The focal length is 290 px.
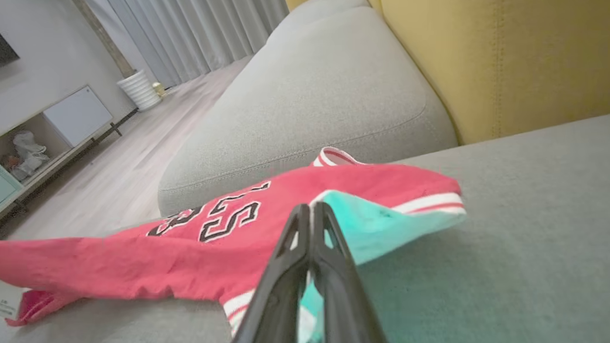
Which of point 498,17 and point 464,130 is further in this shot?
point 464,130

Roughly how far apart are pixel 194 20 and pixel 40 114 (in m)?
2.033

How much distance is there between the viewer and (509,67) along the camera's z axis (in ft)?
1.060

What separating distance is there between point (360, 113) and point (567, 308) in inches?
14.55

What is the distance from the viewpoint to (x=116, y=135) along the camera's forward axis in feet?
9.167

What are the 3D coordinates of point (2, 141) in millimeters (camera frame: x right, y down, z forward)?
(-2178, -221, 2019)

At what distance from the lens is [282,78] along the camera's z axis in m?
0.702

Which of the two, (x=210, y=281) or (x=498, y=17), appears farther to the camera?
(x=498, y=17)

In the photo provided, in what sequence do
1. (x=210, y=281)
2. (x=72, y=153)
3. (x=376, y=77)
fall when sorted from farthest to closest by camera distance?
1. (x=72, y=153)
2. (x=376, y=77)
3. (x=210, y=281)

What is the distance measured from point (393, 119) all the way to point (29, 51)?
3307mm

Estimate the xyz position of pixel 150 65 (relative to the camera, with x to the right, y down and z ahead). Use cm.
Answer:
(-201.5, -138.1, 382.0)

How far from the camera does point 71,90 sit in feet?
8.838

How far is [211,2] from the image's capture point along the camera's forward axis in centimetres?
332.2

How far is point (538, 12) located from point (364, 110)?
0.772ft

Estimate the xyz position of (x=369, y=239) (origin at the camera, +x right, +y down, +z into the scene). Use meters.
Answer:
(0.032, 0.034, 0.142)

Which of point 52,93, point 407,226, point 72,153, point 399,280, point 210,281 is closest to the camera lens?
point 407,226

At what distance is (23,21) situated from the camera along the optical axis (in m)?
2.425

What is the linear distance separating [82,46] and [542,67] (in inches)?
148.97

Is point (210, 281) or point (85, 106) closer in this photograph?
point (210, 281)

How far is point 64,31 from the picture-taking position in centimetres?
277.3

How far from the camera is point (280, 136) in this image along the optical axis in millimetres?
495

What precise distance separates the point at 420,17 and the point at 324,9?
1195mm

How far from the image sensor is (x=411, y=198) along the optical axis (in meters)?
0.167
